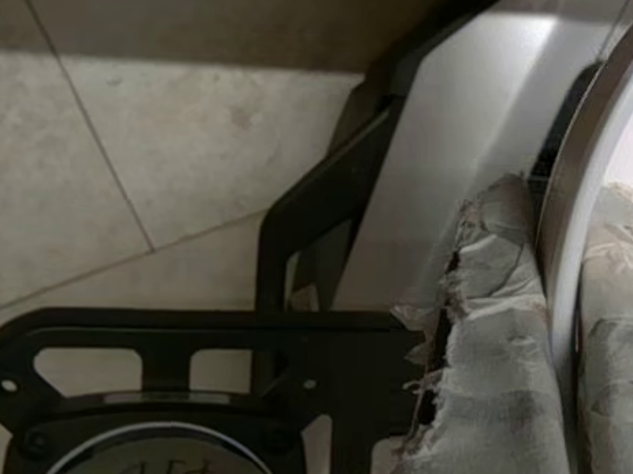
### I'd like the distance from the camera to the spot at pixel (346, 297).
Roughly 22.4 inches

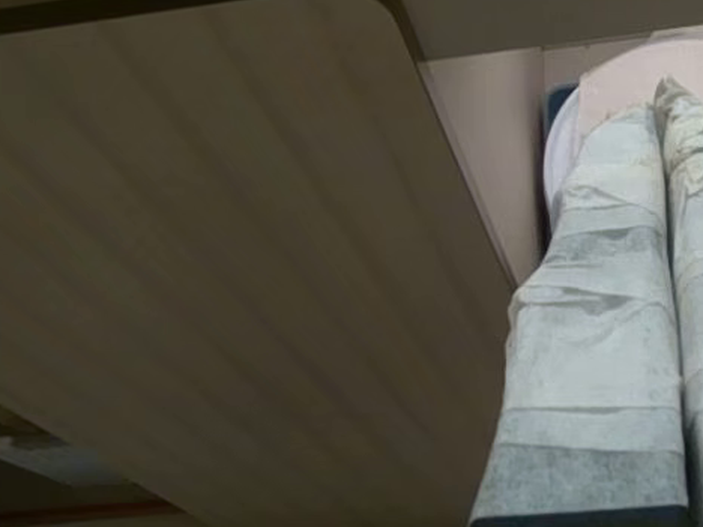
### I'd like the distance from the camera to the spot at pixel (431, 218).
Roughly 21.5 inches

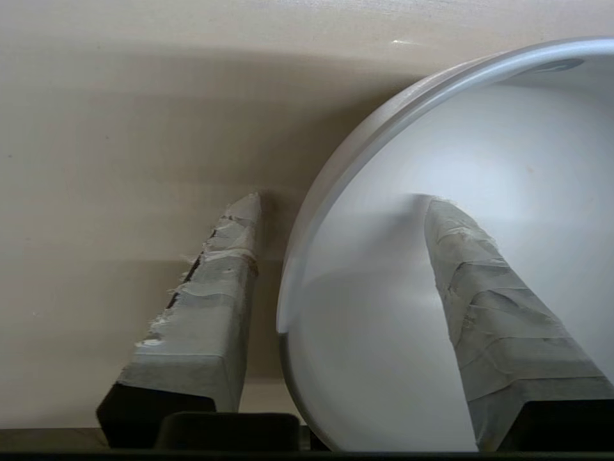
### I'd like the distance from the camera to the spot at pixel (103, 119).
Roughly 6.7 inches

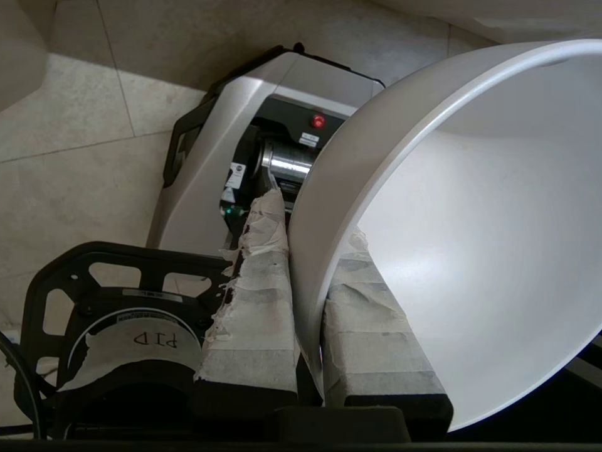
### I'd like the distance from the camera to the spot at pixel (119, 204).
Roughly 44.5 inches

